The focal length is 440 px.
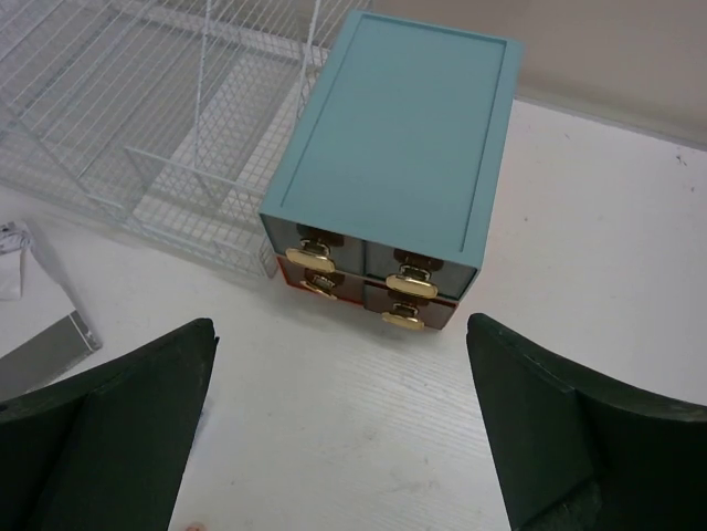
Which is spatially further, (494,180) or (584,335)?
(584,335)

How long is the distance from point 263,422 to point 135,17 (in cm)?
59.3

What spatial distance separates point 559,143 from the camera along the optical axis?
524mm

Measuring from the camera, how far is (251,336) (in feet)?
1.404

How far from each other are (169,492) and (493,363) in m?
0.093

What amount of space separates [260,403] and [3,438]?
357mm

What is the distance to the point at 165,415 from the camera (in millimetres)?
110

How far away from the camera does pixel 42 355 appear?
0.415 metres

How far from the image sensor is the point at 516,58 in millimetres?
373

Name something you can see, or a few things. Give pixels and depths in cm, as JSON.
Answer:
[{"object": "teal drawer cabinet", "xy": [398, 133], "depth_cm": 34.4}]

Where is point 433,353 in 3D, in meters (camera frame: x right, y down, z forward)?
(0.075, 0.081, 0.419)

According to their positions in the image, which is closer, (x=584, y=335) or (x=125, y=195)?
(x=584, y=335)

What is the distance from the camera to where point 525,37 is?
0.504m

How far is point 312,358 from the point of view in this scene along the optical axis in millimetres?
418

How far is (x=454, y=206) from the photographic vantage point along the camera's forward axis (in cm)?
31.6

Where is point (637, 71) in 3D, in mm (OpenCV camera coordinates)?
(321, -225, 492)

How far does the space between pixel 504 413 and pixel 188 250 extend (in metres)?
0.411

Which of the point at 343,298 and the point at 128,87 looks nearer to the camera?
the point at 343,298
